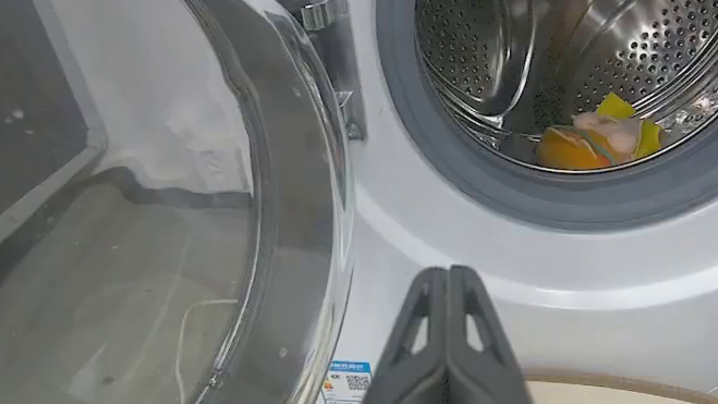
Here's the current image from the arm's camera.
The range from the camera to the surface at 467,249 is 19.8 inches.
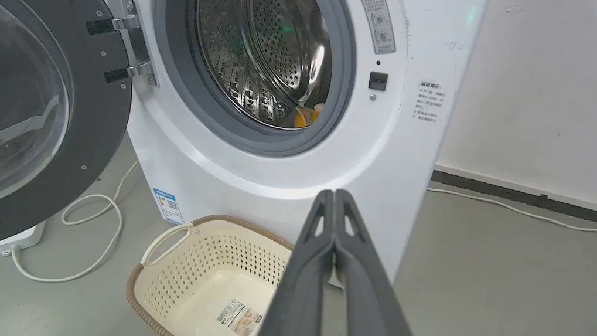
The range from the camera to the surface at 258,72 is 32.6 inches.
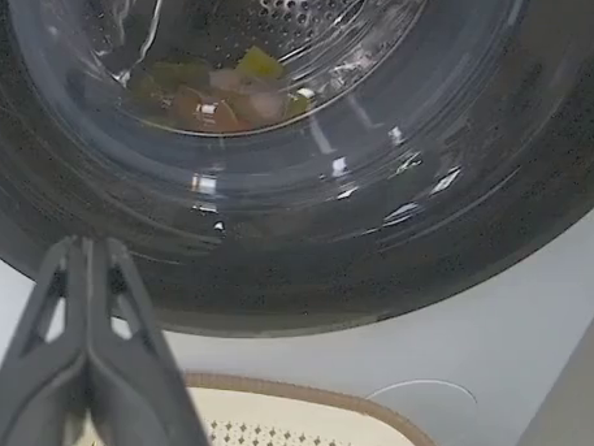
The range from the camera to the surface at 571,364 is 35.2 inches.
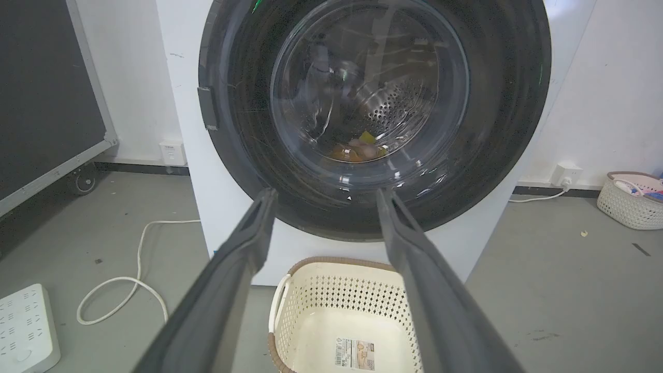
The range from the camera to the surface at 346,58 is 15.8 inches.
